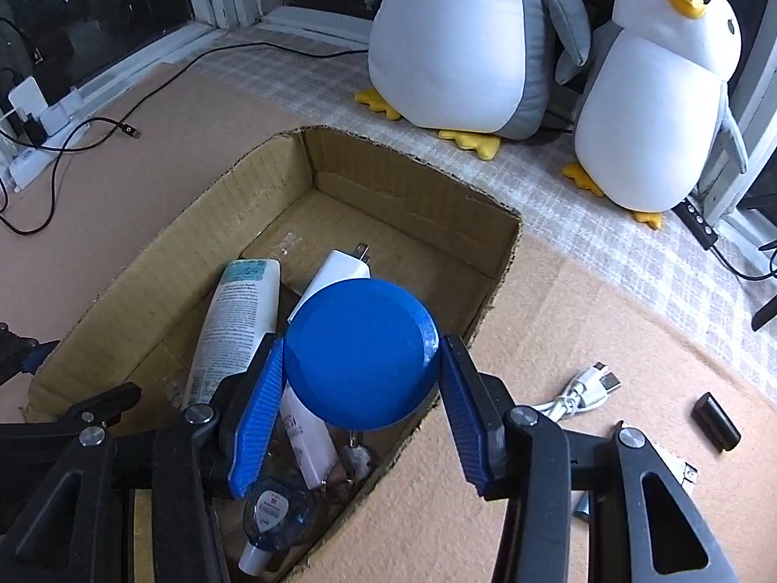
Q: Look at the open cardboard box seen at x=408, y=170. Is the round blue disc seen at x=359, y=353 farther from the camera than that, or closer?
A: closer
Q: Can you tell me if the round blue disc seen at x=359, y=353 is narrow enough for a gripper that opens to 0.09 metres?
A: Yes.
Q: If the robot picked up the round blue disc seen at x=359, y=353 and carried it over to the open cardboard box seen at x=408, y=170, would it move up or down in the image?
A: up
